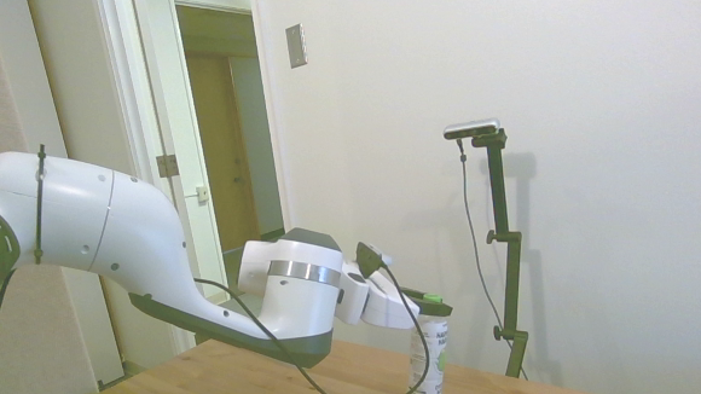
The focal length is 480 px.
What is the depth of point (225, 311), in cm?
55.2
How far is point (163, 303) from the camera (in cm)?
50.6
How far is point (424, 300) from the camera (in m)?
0.758
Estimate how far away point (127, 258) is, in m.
0.472
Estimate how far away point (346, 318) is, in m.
0.680
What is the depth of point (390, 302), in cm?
66.6
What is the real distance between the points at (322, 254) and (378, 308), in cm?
12.7
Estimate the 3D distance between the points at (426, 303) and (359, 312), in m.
0.141
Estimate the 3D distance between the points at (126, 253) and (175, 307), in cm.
7.9
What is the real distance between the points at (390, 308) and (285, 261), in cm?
16.9
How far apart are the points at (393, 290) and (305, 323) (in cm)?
19.7
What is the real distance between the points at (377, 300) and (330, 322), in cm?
8.6
